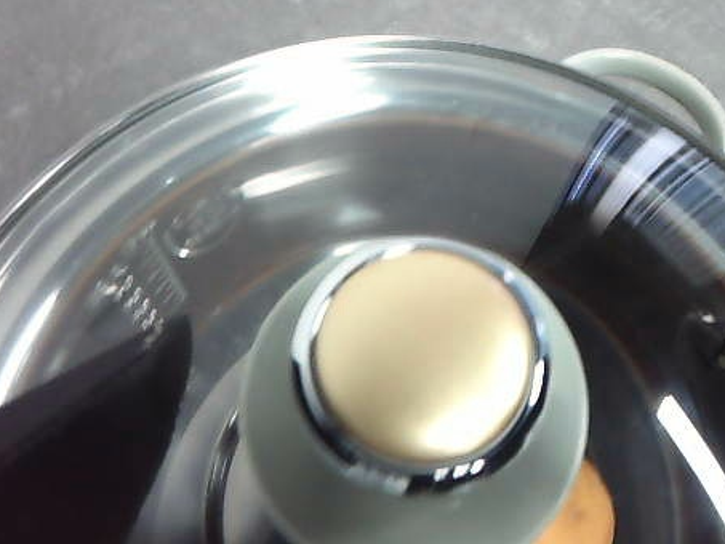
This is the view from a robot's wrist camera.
Suppose the orange-brown potato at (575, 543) gets towed away from the lid. Which side of the orange-brown potato is at the front, right or left?

right

If the lid were slid straight toward the orange-brown potato, would it move left or right across the image?

right

